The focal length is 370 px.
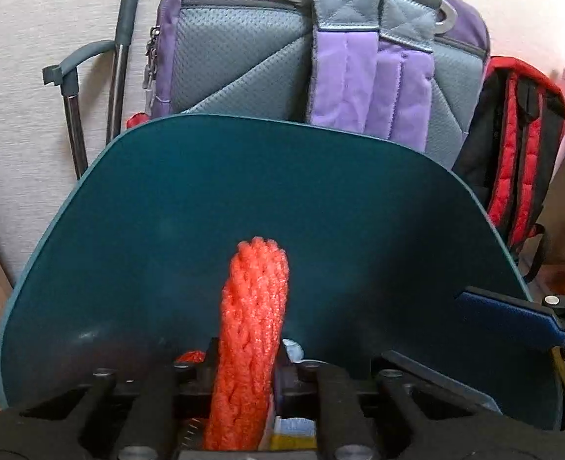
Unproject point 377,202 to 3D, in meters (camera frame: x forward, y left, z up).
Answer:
(0.258, -0.068, 0.020)

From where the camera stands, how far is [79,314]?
0.483 feet

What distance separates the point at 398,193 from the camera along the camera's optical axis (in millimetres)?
250

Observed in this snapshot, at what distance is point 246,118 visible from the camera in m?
0.225

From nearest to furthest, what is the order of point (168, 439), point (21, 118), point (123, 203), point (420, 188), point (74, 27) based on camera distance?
point (168, 439)
point (123, 203)
point (420, 188)
point (74, 27)
point (21, 118)

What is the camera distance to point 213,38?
0.219 metres

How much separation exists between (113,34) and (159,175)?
265 mm

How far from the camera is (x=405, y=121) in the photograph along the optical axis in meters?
0.267

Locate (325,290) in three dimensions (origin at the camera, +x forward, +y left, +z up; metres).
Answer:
(0.310, -0.037, -0.051)

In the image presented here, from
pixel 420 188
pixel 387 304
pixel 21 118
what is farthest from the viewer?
pixel 21 118

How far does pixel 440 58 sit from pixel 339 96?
10.1cm

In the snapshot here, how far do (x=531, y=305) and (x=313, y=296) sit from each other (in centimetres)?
20.8

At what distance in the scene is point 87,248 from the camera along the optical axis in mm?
159

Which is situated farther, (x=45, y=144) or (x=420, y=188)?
(x=45, y=144)

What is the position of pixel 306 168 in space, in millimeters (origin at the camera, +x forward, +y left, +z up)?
(249, -17, 42)

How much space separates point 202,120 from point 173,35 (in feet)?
0.223

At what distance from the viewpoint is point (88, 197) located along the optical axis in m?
0.159

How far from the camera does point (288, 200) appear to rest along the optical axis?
0.863 ft

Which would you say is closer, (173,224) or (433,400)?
(433,400)

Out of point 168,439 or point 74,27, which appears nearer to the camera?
point 168,439

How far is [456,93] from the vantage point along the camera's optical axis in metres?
0.279

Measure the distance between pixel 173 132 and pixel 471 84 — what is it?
0.253 meters

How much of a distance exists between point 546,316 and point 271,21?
0.224 meters
